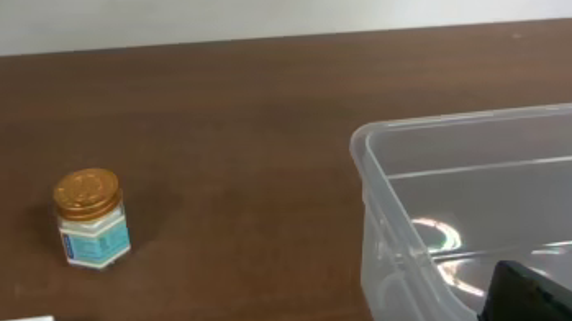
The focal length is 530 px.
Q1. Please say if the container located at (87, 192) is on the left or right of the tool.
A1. Left.

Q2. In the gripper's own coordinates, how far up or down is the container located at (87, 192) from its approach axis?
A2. Down by 11.0cm.

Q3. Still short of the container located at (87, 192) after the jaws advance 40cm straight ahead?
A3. No.

